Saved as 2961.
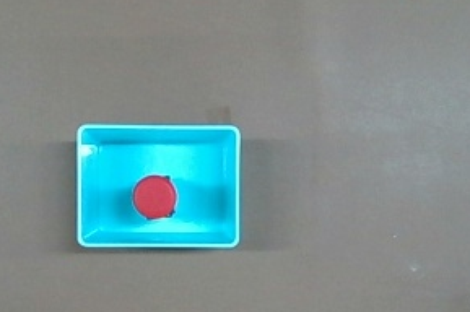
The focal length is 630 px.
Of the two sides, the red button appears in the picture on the left.
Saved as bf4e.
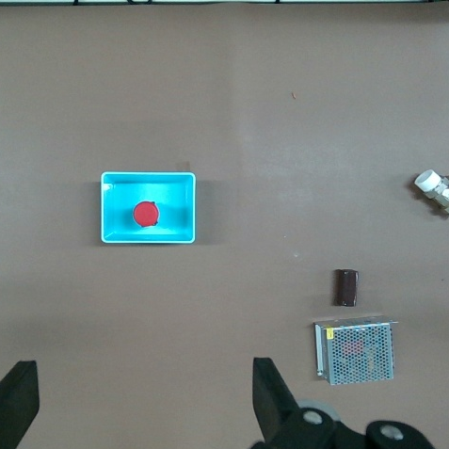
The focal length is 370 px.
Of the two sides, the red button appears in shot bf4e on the left.
